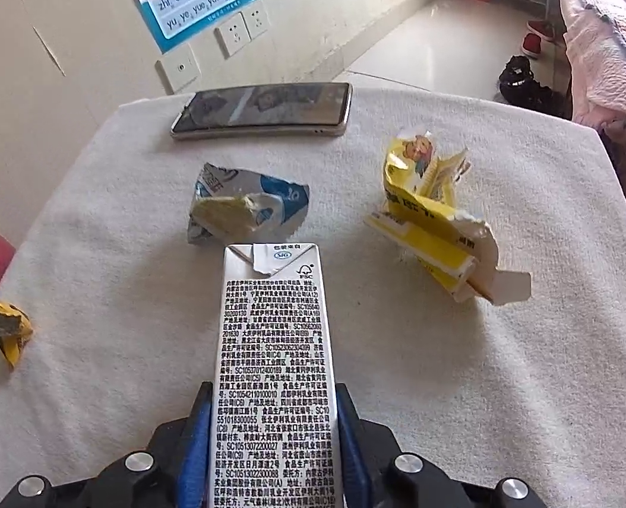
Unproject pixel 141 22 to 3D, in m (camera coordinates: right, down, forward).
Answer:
(-0.305, -0.461, 0.540)

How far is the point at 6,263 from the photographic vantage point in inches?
11.15

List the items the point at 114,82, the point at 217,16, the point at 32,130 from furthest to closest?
the point at 217,16
the point at 114,82
the point at 32,130

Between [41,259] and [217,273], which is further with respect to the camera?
[41,259]

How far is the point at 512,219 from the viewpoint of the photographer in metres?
0.220

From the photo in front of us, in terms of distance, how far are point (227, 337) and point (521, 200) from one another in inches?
8.70

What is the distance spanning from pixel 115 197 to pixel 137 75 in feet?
1.509

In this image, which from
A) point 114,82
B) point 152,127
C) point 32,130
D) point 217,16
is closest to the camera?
point 152,127

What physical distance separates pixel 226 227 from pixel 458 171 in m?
0.142

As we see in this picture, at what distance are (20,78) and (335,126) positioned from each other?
52.1 centimetres

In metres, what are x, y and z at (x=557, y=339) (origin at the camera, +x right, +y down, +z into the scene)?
(0.142, 0.042, 0.172)

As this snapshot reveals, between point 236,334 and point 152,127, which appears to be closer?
point 236,334

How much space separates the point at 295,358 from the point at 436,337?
10.6cm

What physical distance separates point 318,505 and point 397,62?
1.420 m

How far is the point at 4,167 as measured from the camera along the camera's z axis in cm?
43.0

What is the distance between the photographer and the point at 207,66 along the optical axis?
2.396ft

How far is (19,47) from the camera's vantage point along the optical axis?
366 millimetres

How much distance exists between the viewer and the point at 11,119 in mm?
410

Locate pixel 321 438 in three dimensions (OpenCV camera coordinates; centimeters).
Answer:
(0.3, 5.0, 9.0)

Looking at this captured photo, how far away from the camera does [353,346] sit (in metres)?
0.187

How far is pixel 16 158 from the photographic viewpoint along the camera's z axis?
17.53 inches

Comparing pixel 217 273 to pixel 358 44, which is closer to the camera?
pixel 217 273

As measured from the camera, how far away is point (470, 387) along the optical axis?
16.6 cm
